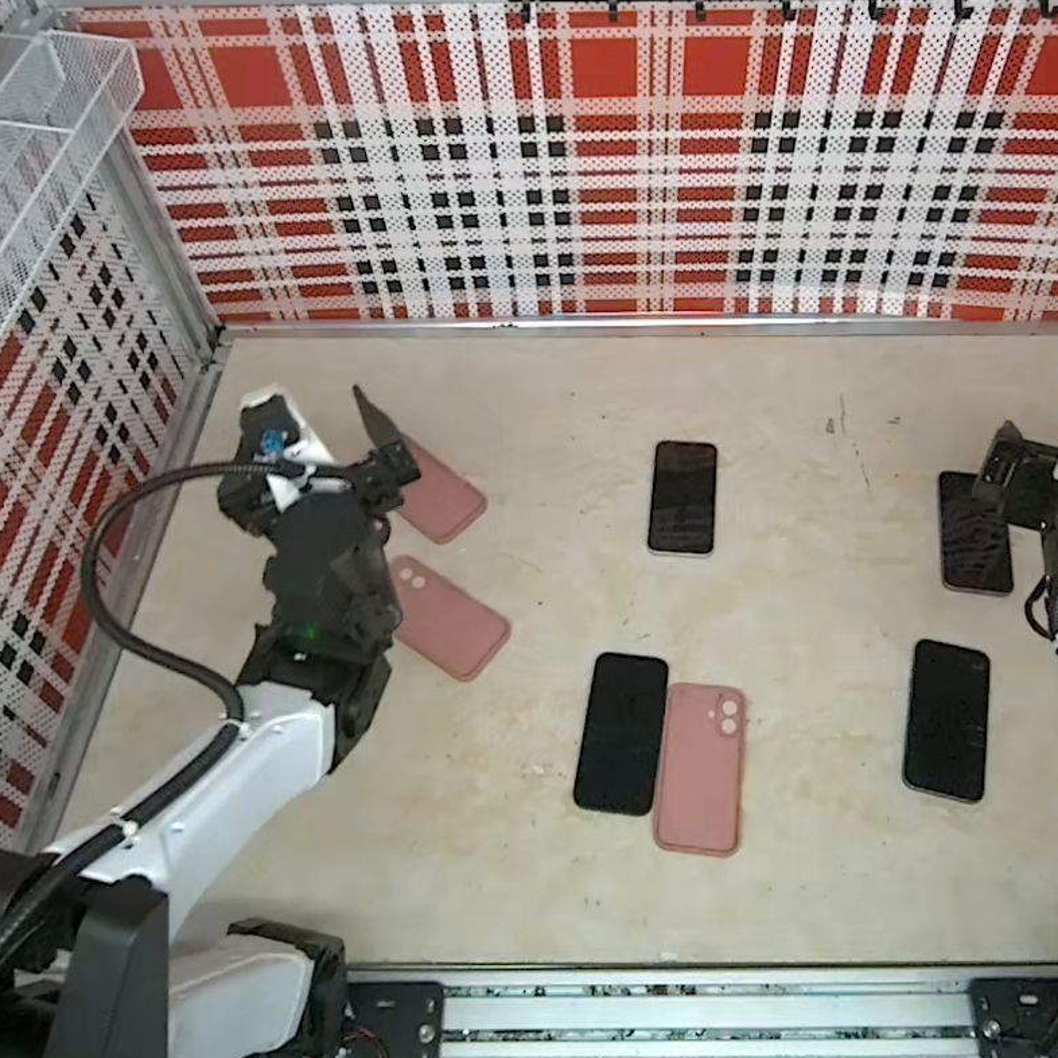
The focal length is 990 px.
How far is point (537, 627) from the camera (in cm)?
97.7
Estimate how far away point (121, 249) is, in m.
1.105
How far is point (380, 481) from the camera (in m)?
0.740
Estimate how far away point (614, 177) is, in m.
1.124
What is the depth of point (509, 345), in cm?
124.3
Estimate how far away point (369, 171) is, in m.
1.109
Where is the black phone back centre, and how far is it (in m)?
(683, 478), 1.069 m
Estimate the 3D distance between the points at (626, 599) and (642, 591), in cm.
2.1
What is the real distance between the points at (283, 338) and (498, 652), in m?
0.562
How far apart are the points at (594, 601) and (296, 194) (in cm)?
57.4
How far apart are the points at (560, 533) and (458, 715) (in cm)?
21.8
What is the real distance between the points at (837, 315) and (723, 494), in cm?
34.5
